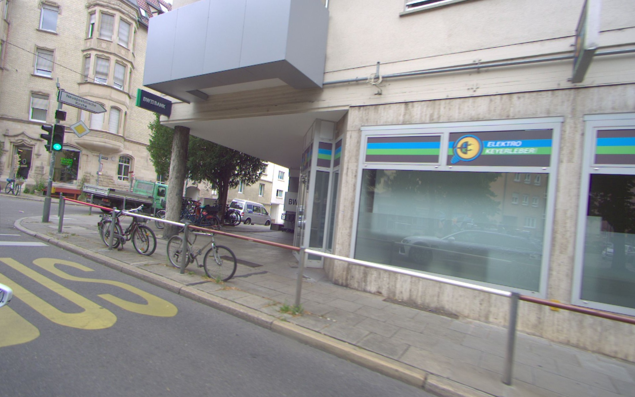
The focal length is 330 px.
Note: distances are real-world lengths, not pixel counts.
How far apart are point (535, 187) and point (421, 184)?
72.6 inches

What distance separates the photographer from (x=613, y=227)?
8590mm

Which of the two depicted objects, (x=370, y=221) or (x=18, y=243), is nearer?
(x=370, y=221)

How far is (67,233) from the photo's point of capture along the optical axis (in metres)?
8.70

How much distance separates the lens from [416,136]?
19.4ft

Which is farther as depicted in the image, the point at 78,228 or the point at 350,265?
the point at 78,228

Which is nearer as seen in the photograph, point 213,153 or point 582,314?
point 582,314

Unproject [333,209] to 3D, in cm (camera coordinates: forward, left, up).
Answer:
(762, -33, -5)

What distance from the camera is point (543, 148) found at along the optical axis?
4.96 meters

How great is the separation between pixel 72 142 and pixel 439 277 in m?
29.6

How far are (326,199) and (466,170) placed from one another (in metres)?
3.17

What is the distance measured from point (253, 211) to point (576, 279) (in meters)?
25.9

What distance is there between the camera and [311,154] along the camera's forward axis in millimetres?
7860

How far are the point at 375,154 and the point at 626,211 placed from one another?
7326 millimetres

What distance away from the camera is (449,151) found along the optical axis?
564cm

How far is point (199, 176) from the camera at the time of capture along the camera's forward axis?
46.2 feet

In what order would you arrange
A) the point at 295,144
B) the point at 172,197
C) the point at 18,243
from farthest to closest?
1. the point at 295,144
2. the point at 172,197
3. the point at 18,243

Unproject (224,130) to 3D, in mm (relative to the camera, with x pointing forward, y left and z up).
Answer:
(9799, 2830, 2207)

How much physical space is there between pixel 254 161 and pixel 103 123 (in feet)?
55.0

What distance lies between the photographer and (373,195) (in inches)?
283

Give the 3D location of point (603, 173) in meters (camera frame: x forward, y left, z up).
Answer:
(4.58, -3.99, 0.46)

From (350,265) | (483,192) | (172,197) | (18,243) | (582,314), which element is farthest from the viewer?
(172,197)

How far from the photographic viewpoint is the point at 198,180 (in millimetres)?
13879
